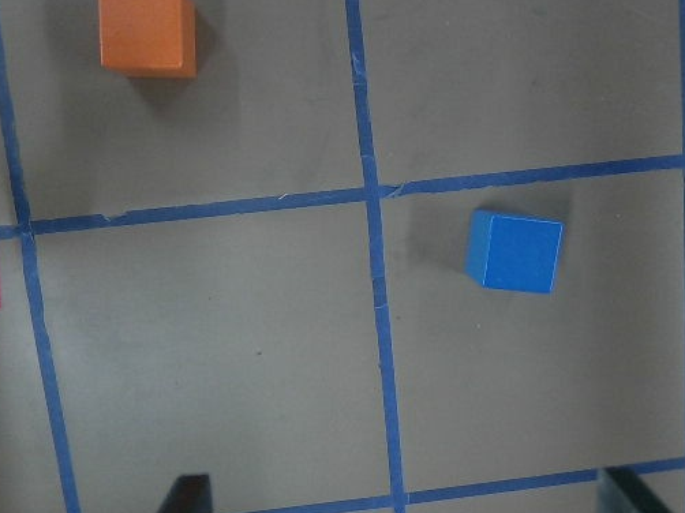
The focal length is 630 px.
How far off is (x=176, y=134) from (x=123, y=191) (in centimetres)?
5.5

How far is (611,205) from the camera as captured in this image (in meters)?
0.464

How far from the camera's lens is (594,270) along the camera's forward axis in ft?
1.545

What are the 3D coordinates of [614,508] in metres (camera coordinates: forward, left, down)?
(0.134, -0.058, 0.054)

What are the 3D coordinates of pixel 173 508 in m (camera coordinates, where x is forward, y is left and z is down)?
(0.129, 0.034, 0.051)

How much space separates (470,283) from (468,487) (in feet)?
0.538

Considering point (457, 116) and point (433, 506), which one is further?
point (433, 506)

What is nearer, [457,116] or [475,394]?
[457,116]

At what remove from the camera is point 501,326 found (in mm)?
475

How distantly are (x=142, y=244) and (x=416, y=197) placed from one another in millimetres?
199

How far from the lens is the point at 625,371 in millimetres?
485

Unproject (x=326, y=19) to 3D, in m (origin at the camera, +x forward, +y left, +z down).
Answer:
(0.435, 0.011, -0.164)

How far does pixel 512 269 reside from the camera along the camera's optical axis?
1.375 ft

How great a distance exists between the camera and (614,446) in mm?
495

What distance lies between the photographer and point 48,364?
0.464 meters

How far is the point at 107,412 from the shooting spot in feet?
1.546

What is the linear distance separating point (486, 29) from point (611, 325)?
0.241 meters

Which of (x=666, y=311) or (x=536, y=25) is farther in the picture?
(x=666, y=311)

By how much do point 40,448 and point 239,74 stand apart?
31.1cm

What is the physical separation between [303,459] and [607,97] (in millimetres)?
351

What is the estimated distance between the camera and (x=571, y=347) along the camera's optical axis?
1.574ft
